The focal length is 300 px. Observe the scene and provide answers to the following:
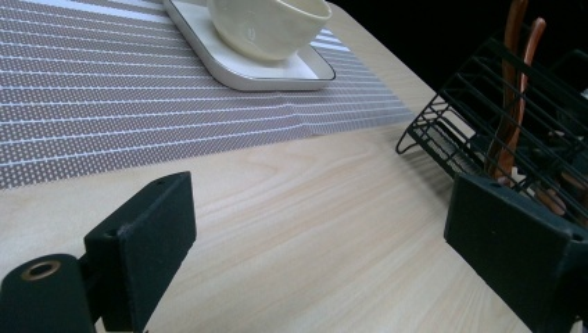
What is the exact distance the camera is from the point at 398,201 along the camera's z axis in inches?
10.08

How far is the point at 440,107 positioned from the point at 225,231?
456 millimetres

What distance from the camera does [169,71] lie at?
0.23 m

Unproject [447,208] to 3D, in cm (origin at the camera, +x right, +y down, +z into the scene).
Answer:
(14.6, 4.0, 28.7)

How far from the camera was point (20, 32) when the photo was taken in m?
0.18

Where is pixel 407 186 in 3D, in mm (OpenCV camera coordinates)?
(105, 19, 280)

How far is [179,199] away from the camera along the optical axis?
0.09 m

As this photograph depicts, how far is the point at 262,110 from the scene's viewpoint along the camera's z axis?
0.25 meters

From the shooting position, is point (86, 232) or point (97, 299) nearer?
point (97, 299)

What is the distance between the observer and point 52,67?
6.97 inches

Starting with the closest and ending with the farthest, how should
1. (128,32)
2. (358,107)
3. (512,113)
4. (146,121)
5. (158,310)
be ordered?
(158,310) → (146,121) → (128,32) → (512,113) → (358,107)

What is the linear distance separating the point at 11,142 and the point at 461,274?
0.29m

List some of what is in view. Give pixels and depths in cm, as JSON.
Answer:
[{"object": "bowl", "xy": [268, 24], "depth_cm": 24.8}]

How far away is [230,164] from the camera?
193 millimetres

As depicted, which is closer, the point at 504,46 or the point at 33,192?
the point at 33,192

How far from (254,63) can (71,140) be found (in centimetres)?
17.9

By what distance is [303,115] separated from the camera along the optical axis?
0.897 ft

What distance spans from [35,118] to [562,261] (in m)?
0.21
